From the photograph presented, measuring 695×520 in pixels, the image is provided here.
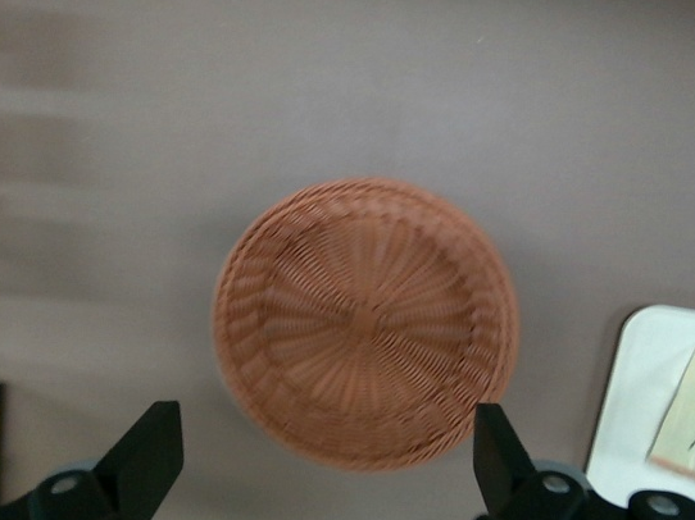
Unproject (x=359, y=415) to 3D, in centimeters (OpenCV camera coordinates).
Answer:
(1.3, 16.6, 53.2)

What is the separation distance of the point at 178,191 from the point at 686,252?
52.7 cm

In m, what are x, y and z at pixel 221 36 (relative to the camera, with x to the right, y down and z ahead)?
(-0.126, -0.224, 0.498)

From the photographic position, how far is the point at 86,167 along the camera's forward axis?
53.5cm

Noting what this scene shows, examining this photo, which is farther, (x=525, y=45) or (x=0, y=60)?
(x=0, y=60)

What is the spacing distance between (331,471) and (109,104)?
464mm

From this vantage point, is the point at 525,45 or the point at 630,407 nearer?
the point at 525,45

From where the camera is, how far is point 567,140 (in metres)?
0.480

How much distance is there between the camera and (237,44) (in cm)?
49.7

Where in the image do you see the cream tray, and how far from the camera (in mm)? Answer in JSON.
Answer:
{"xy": [635, 386], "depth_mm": 513}

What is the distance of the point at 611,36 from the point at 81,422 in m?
0.700

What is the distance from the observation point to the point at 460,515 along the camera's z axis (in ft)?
1.837

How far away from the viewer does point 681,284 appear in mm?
492

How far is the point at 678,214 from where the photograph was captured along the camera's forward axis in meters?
0.481

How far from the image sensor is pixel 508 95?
479 millimetres

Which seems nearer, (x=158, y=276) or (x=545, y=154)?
(x=545, y=154)

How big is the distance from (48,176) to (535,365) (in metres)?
0.558

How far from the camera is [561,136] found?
18.92 inches

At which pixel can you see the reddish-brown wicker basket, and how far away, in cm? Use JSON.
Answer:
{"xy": [366, 323], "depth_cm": 51.5}
